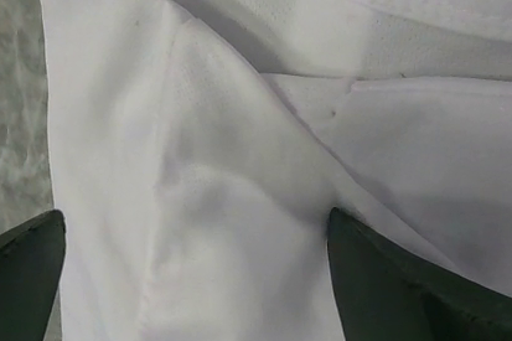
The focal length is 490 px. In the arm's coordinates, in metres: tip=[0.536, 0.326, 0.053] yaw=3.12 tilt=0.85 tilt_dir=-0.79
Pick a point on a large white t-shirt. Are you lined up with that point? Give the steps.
Large white t-shirt: pixel (249, 82)
Going straight down, the gripper lands at: (229, 204)
Error right in the picture ≈ 0.006 m
Error up in the picture ≈ 0.041 m
Picture right, in the arm's axes = (cos(yaw), sin(yaw)) = (cos(3.12), sin(3.12)) = (-1.000, 0.022)
Picture up, in the arm's axes = (-sin(yaw), cos(yaw)) = (-0.022, -1.000)
Move = error right × picture right + error up × picture up = 0.006 × (-1.000, 0.022) + 0.041 × (-0.022, -1.000) = (-0.007, -0.041) m
Goal = tip + move = (0.536, 0.326) + (-0.007, -0.041) = (0.529, 0.285) m
Length of the move = √((-0.007)² + (-0.041)²) = 0.042 m
Lined up (within 0.02 m)? 0.042 ≥ 0.02, so no
